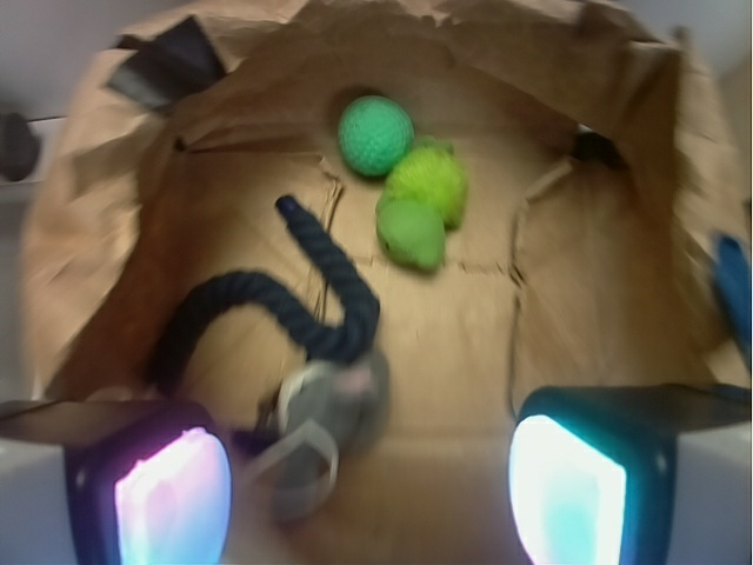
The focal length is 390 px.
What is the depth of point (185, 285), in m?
0.216
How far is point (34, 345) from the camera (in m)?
0.102
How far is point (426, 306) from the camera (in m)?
0.214
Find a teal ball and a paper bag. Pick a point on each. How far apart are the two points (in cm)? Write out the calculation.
Teal ball: at (377, 134), depth: about 20.0 cm
Paper bag: at (94, 236), depth: about 12.0 cm
Gap in the image plane: about 11.3 cm
Depth gap = 20.0 - 12.0 = 8.0 cm
Distance = sqrt(gap in the image plane^2 + depth gap^2) = sqrt(11.3^2 + 8.0^2) = 13.8 cm
